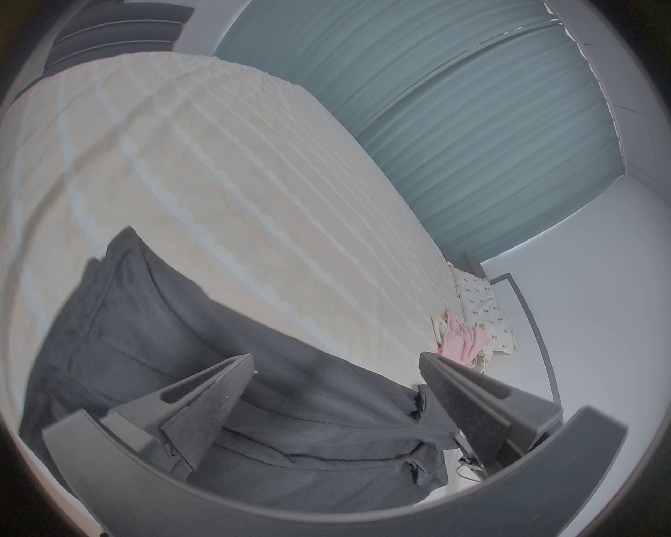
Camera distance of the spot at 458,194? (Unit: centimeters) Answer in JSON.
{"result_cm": 127.1}

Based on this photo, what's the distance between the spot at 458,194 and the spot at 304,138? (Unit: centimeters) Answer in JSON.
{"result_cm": 143.0}

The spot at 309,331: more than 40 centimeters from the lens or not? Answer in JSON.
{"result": false}

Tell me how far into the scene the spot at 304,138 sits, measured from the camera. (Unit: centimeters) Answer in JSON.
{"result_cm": 41.8}

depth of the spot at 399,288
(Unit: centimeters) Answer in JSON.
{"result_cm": 41.9}

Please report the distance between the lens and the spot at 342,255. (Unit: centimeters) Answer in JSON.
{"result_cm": 30.6}

